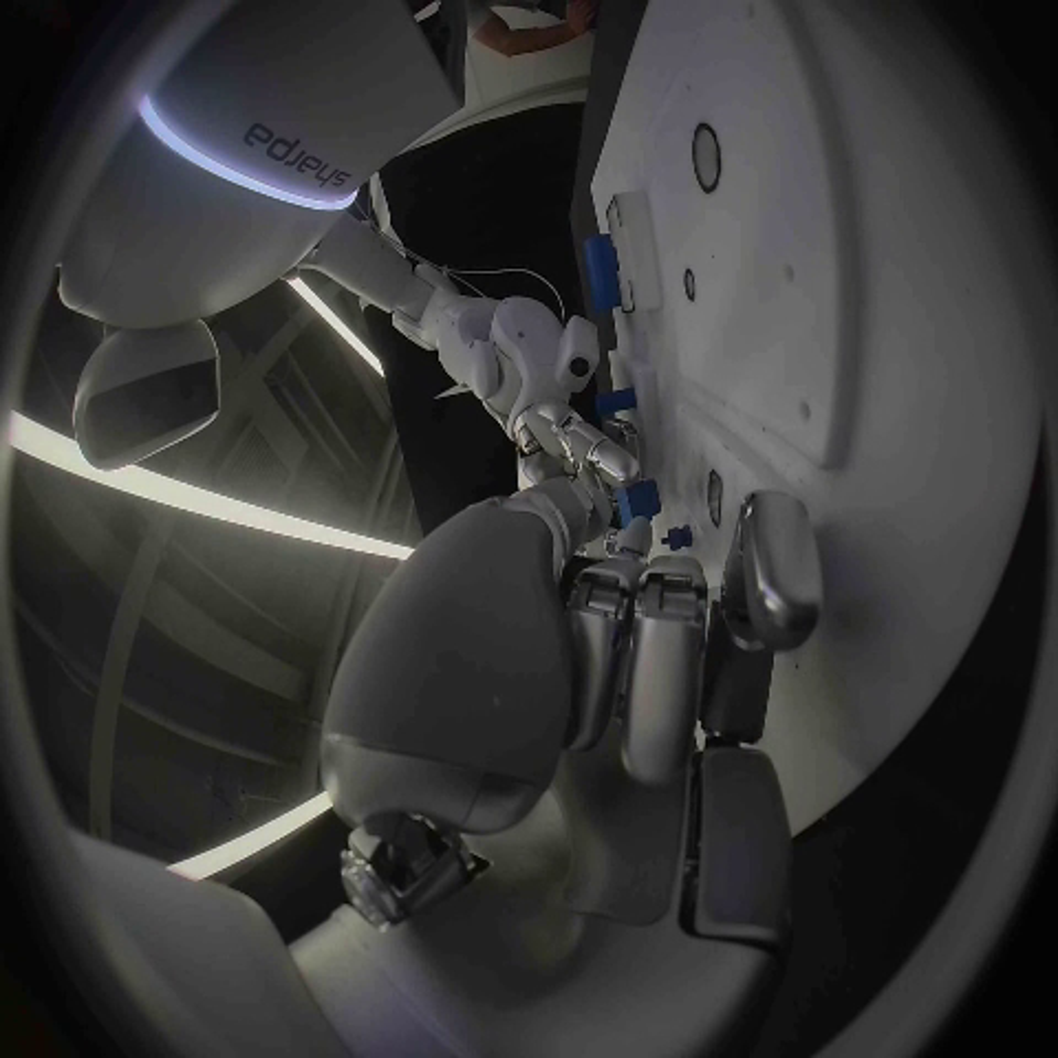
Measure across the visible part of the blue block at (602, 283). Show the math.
Actual span ≈ 5.4 cm
Opposite edges: (598, 237), (606, 311)
Span in the image = sqrt((606 - 598)^2 + (311 - 237)^2) = 74 px
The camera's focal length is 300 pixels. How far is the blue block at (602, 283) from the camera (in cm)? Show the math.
Distance = focal length * actual span / span in the image = 300 * 5.4 / 74 = 21.9 cm
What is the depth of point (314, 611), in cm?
210.4
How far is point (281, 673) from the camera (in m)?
1.789
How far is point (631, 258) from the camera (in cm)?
16.0
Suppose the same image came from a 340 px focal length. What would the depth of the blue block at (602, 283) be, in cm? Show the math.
Distance = focal length * actual span / span in the image = 340 * 5.4 / 74 = 24.8 cm
